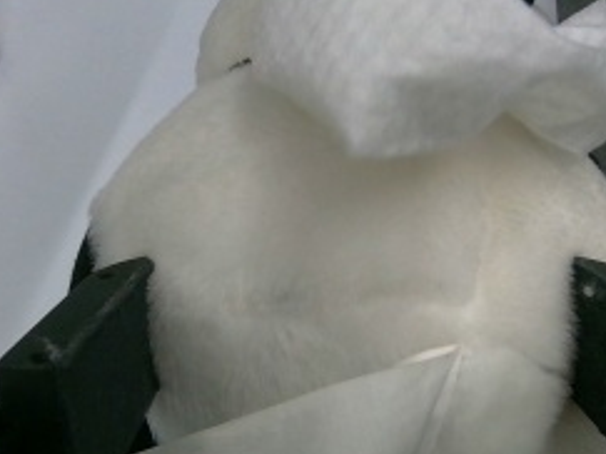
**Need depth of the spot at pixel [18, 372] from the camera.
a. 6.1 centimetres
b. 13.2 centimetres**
a.

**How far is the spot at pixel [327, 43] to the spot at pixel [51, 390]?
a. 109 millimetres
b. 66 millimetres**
b.

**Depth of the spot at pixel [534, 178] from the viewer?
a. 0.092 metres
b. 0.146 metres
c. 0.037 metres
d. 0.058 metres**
a.

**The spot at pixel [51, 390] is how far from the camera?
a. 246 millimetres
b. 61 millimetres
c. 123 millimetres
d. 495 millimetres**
b.

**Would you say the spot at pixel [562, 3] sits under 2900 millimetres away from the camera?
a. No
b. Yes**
b.

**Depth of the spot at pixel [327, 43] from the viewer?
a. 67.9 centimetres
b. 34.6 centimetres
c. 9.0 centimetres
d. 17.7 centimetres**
c.

